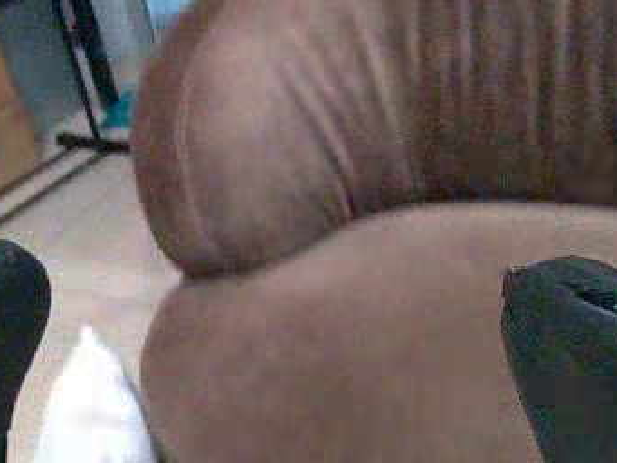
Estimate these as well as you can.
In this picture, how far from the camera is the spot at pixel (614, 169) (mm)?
844 millimeters

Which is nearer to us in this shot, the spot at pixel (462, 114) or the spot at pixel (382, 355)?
The spot at pixel (382, 355)

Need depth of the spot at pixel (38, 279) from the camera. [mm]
97 millimeters

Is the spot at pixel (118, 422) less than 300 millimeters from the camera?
No

